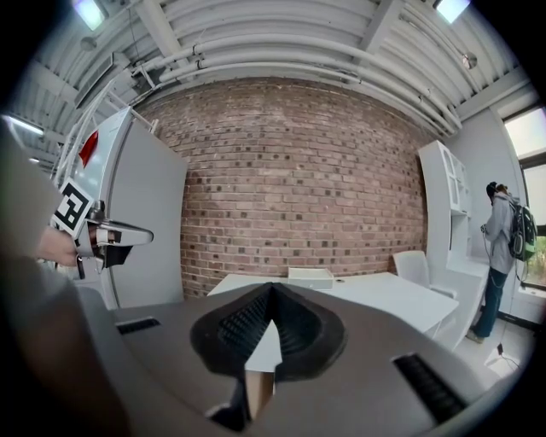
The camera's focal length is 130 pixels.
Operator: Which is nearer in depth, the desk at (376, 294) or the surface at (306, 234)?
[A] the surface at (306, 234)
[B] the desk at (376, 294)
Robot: B
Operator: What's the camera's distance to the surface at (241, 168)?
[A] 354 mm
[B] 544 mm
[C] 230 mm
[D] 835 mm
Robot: D
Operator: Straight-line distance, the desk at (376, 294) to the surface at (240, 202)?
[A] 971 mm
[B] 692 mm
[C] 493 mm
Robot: A
